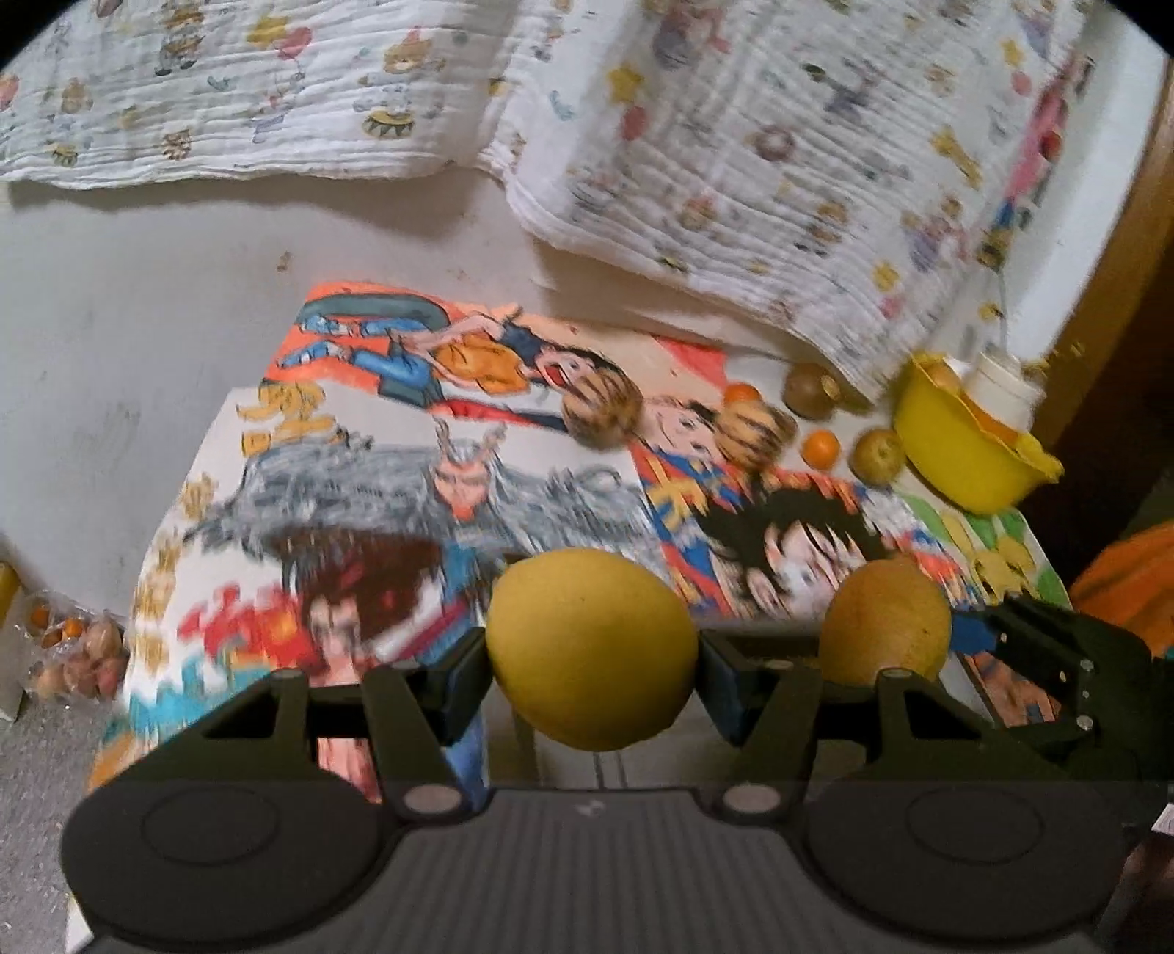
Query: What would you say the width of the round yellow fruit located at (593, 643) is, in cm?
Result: 5.3 centimeters, roughly.
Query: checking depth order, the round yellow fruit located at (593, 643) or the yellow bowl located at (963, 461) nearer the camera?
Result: The round yellow fruit, it seems.
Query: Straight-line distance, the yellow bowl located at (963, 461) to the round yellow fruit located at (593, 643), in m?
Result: I get 0.484 meters.
